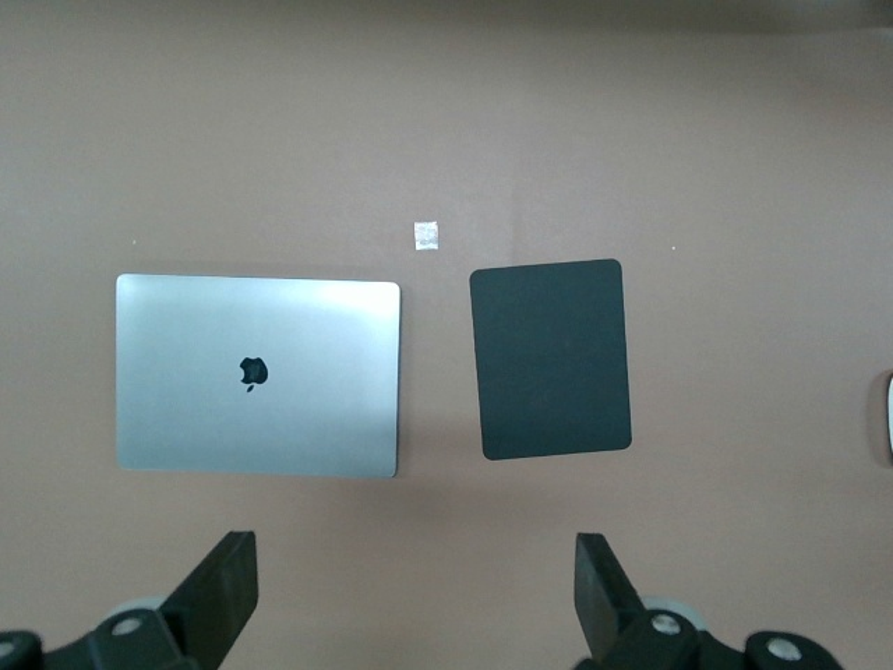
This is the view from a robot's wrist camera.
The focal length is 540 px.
Give three numbers, x, y, z, in metres: the position of the silver laptop relative to the camera, with axes x right, y down, z forward.
(-0.215, 0.037, 0.576)
In the camera's frame, with x right, y down, z forward, what is the (x, y, z) position of the small white tag in metres?
(-0.026, -0.119, 0.578)
